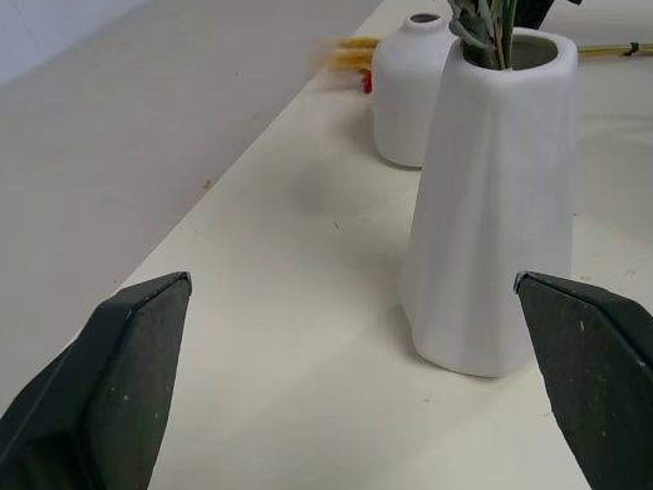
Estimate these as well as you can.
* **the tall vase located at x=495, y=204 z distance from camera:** 17.1 centimeters
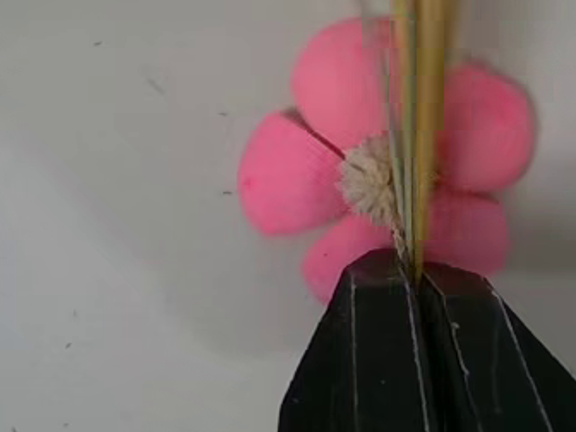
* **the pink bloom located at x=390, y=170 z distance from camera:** 9.5 centimeters
